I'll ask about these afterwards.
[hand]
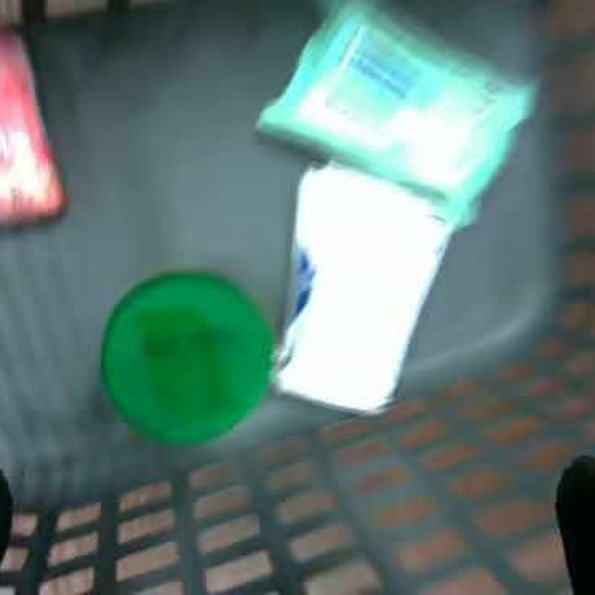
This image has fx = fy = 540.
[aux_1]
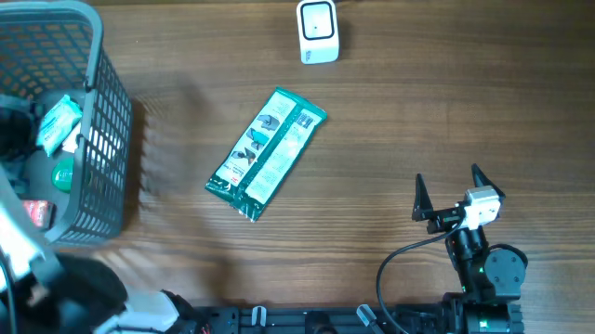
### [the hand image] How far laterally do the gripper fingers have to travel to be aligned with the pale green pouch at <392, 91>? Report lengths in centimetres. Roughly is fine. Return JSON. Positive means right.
{"right_cm": 6}

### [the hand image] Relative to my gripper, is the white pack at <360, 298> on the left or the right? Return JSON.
{"estimate": "right"}

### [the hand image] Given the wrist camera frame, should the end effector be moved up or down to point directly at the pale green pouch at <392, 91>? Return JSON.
{"estimate": "up"}

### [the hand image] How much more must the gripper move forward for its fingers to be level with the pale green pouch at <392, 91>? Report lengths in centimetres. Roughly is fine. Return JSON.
{"estimate_cm": 23}

